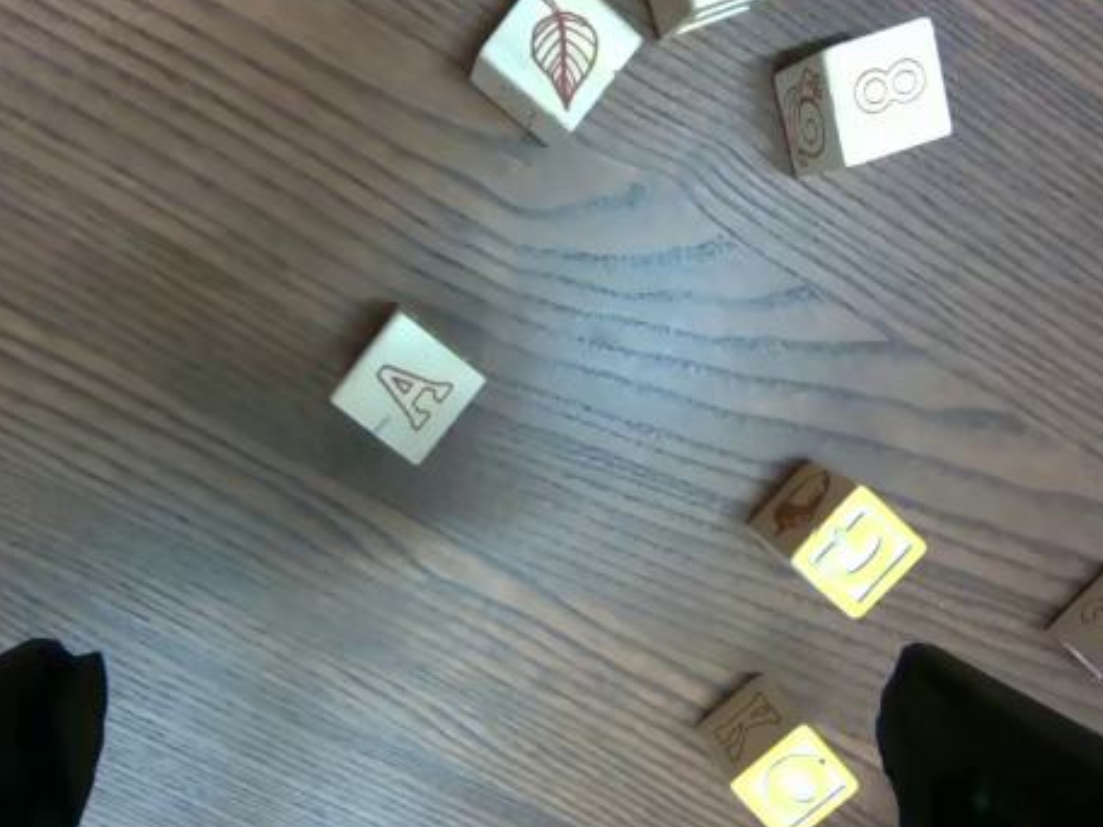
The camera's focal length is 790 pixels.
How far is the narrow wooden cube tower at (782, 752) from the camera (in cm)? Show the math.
True span ~ 3.0 cm
Edges: (735, 793), (811, 729)
Span in pixels = sqrt((811 - 735)**2 + (793 - 729)**2) = 99 px
Distance from the camera = focal length * true span / span in pixels = 790 * 3.0 / 99 = 23.9 cm
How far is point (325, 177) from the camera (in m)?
0.225
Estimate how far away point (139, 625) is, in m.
0.246
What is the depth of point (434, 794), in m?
0.263
